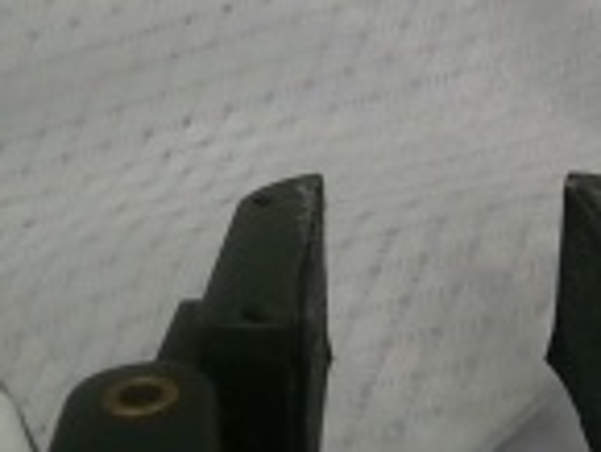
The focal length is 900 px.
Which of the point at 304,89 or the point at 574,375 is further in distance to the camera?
the point at 304,89

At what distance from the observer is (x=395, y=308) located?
0.14 meters

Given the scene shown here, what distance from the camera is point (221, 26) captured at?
18.4 cm

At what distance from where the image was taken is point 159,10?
0.621 feet

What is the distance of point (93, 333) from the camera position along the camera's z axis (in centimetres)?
15.8

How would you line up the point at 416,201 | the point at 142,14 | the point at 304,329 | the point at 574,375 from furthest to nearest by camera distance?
the point at 142,14, the point at 416,201, the point at 574,375, the point at 304,329

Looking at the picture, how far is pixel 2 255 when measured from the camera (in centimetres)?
17.1

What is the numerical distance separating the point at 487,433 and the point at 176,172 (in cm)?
7.5

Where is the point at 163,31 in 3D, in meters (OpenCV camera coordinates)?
(-0.027, -0.040, 0.186)

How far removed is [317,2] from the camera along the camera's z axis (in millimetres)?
180

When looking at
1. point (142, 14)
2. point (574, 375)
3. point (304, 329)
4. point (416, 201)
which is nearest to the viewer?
point (304, 329)

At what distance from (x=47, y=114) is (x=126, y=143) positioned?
1.9cm

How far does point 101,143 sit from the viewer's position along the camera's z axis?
17.7 centimetres

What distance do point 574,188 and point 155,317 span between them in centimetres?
8.2

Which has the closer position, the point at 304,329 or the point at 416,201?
the point at 304,329

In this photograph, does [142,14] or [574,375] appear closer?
[574,375]

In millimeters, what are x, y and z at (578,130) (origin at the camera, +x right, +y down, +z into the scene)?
(48, -16, 151)

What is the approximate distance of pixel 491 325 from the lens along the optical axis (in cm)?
13.9

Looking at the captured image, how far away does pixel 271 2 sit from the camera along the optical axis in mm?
184

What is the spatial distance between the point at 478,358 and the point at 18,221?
0.09 meters

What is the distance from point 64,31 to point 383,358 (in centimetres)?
9.8

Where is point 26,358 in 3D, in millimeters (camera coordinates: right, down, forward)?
(-46, 23, 159)

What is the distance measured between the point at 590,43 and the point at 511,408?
0.225 ft
